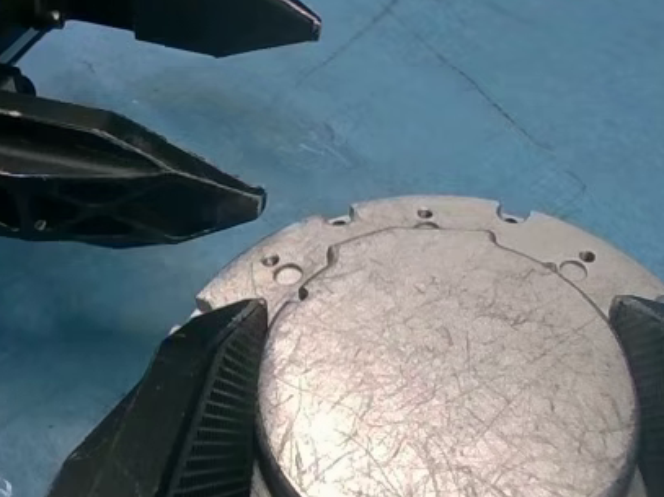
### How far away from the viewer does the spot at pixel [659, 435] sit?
approximately 8.4 cm

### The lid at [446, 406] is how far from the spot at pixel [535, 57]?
approximately 16.3 cm

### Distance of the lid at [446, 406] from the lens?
approximately 9.0 cm

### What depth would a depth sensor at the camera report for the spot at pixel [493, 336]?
approximately 9.7 cm

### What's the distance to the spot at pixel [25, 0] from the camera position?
approximately 16.0 cm

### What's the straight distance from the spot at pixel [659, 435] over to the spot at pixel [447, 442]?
approximately 2.8 cm

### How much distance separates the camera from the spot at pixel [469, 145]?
approximately 18.7 cm

